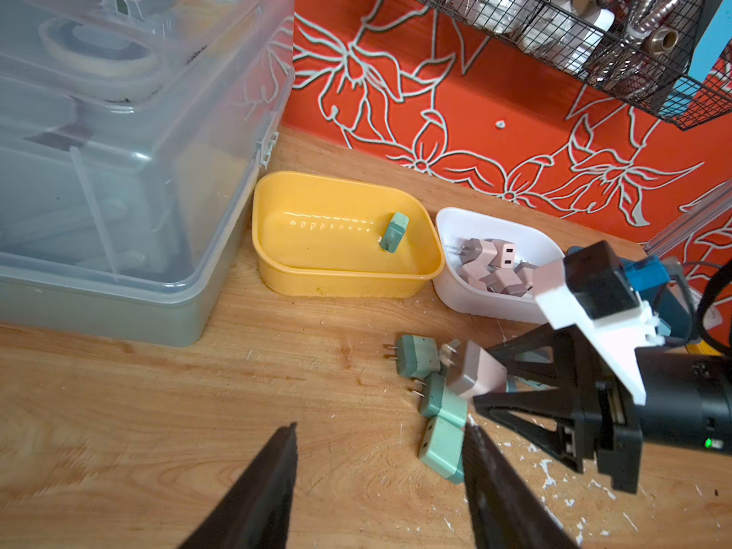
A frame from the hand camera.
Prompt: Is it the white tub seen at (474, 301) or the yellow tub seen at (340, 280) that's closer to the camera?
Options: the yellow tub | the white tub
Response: the yellow tub

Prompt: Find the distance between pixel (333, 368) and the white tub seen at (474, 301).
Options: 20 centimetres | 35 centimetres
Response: 20 centimetres

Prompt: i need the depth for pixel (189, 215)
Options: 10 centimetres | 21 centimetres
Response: 21 centimetres

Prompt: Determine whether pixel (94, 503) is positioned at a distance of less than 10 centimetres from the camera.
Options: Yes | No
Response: No

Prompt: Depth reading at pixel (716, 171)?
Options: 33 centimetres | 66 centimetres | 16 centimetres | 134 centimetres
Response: 66 centimetres

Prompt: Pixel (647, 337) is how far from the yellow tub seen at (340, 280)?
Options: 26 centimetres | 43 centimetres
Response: 26 centimetres

